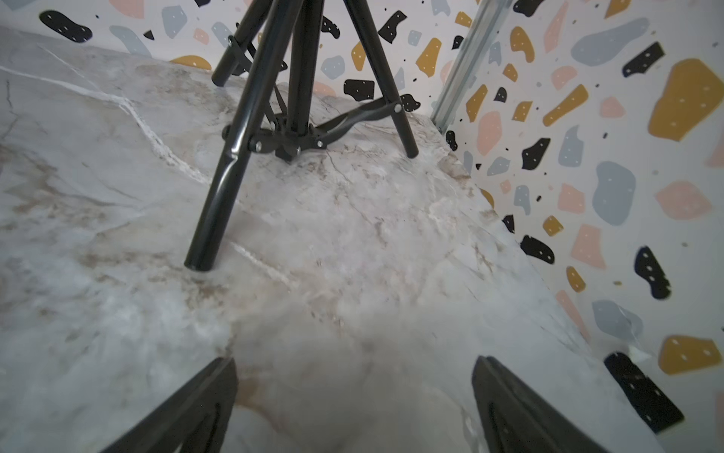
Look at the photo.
measured fingertip distance to the black tripod seen at (292,125) = 21.7 cm.
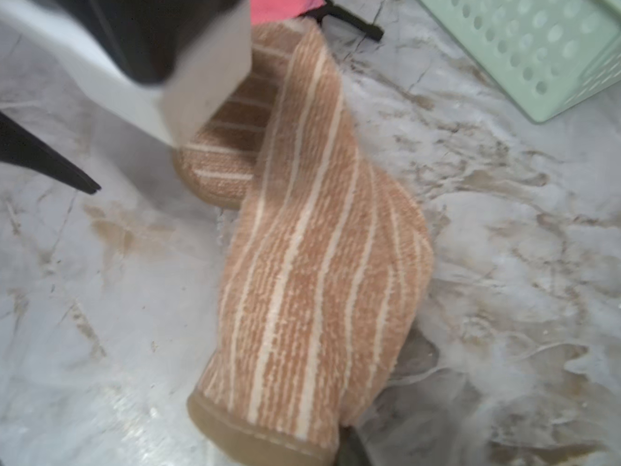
measured fingertip distance to the mint green perforated basket seen at (558,43) = 27.3 cm.
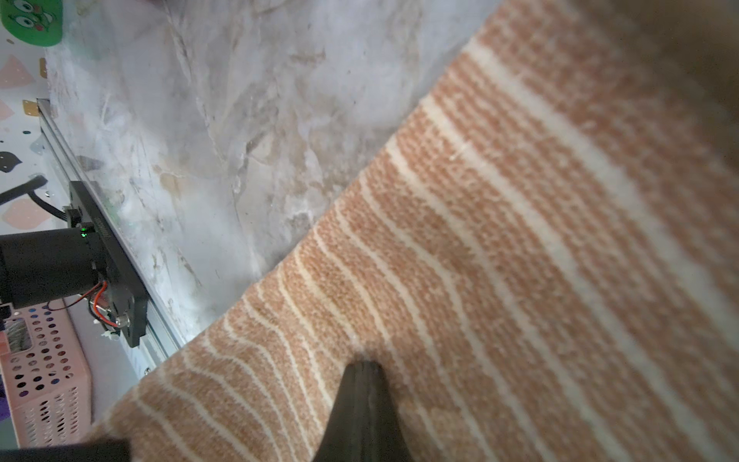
measured fingertip distance to the cloth seen at (519,262) = 6.5 cm.
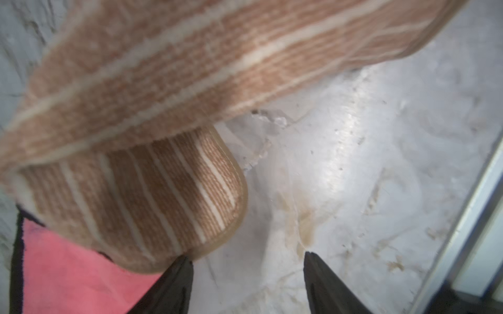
measured fingertip distance to the pink cloth seen at (74,282) = 16.4 cm.
